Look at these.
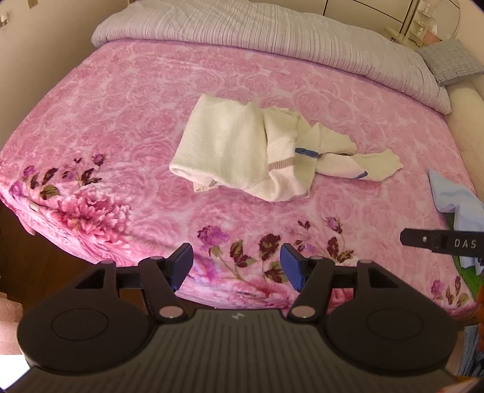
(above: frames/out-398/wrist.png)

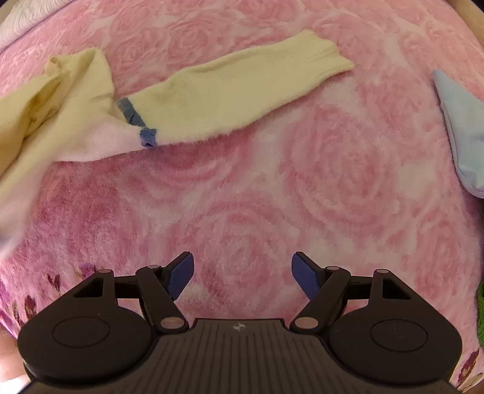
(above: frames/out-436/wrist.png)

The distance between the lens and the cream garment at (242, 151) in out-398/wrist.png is 46.8 centimetres.
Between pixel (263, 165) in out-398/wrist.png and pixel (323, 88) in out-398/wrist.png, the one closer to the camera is pixel (263, 165) in out-398/wrist.png.
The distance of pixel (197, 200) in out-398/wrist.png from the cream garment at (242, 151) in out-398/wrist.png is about 14.3 centimetres.
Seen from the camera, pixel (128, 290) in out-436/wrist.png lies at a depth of 8.3 centimetres.
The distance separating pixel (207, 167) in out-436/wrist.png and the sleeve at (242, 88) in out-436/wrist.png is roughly 9.7 centimetres.
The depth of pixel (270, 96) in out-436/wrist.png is 21.6 centimetres.
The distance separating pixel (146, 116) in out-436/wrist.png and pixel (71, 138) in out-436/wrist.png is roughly 9.3 centimetres.
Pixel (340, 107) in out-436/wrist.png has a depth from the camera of 21.0 centimetres.
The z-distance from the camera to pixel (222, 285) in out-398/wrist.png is 41.7 centimetres.
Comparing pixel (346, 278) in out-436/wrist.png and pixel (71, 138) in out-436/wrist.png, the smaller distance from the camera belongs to pixel (346, 278) in out-436/wrist.png.
